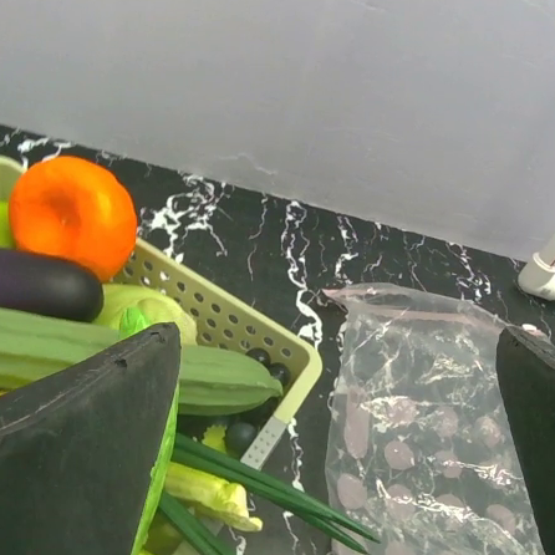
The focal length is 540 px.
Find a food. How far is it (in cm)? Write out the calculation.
Pixel: (74, 220)
Edge pixels: (14, 189), (135, 237)
Size in pixels = √((135 - 14)² + (237 - 189)²) = 130 px
Physical size ≈ 7.8 cm
Distance from the camera = focal length × physical size / size in pixels = 540 × 7.8 / 130 = 32.4 cm
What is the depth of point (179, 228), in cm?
53.5
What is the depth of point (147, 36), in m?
0.512
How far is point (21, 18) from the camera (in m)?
0.495
